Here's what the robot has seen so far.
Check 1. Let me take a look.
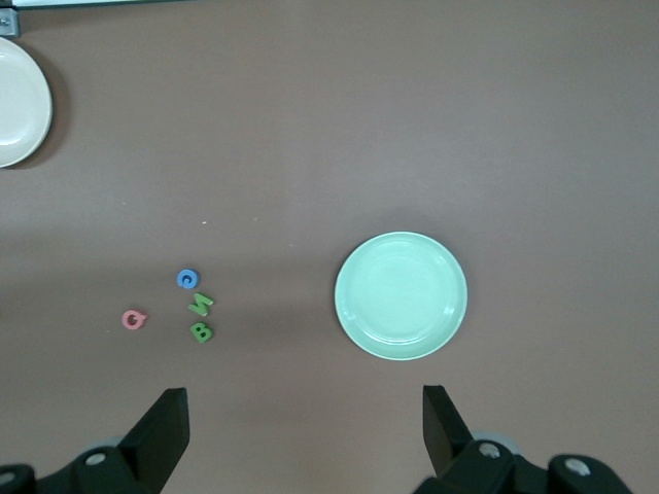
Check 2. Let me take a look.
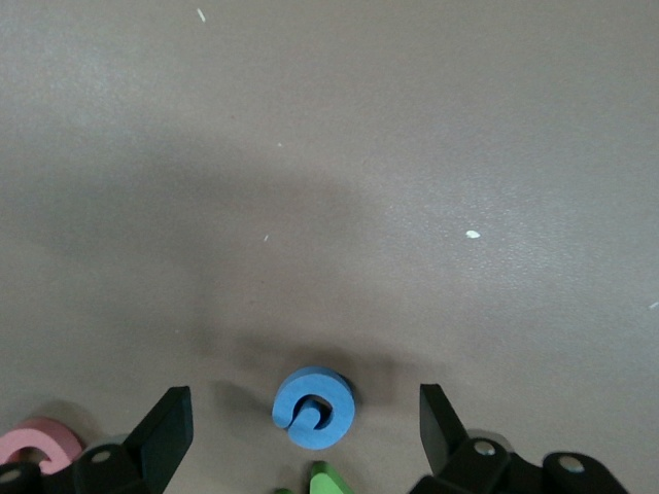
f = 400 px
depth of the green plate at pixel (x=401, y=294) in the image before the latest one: 62.2cm
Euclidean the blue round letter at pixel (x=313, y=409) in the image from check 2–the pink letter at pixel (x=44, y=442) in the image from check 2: 10.6cm
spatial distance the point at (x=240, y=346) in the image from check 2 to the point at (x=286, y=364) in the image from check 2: 2.0cm
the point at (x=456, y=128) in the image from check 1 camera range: 60.1cm
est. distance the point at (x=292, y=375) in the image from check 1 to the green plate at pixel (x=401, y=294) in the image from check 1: 21.7cm
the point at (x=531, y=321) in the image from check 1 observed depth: 61.9cm
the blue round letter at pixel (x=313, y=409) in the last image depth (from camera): 15.6cm
